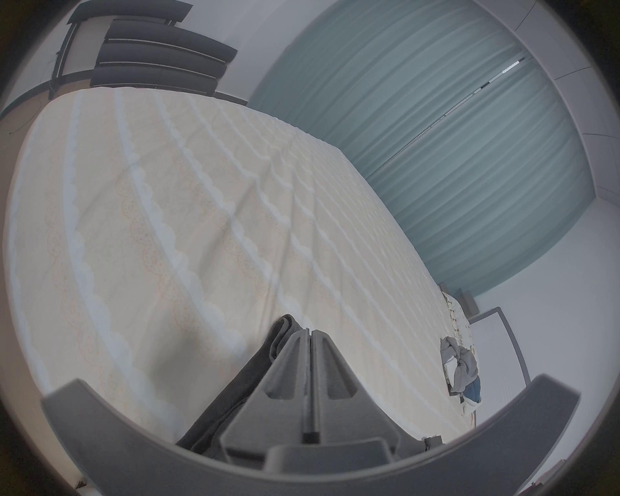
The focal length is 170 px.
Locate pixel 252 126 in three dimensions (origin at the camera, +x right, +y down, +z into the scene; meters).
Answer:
(-0.142, -0.310, 0.357)

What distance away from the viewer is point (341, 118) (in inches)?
49.67

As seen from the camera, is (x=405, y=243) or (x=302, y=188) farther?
(x=405, y=243)

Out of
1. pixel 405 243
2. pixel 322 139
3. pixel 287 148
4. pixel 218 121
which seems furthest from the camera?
pixel 322 139

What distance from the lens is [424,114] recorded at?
0.948 meters

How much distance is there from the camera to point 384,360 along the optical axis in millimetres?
234

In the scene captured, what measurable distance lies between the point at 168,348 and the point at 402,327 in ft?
1.369

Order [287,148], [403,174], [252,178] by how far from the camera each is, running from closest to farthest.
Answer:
[252,178], [287,148], [403,174]

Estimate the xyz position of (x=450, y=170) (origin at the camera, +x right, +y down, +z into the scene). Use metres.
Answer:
(1.171, -0.643, 1.044)

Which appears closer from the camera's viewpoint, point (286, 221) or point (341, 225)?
point (286, 221)

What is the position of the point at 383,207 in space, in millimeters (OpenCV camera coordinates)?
(498, -274, 1044)

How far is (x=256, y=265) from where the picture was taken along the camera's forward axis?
0.577 ft

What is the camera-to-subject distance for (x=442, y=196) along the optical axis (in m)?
1.160

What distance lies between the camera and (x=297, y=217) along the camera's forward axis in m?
0.271

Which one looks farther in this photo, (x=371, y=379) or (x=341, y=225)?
(x=341, y=225)

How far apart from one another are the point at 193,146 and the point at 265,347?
10.93 inches

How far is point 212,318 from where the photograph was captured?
119mm

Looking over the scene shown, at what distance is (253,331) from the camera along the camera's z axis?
13.7 cm

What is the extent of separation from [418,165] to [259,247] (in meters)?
1.529

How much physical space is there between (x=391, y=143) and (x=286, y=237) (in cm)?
147.8

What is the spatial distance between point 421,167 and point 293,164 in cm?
132.6

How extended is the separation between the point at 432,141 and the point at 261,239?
5.229 feet

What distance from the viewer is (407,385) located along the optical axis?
0.239 meters
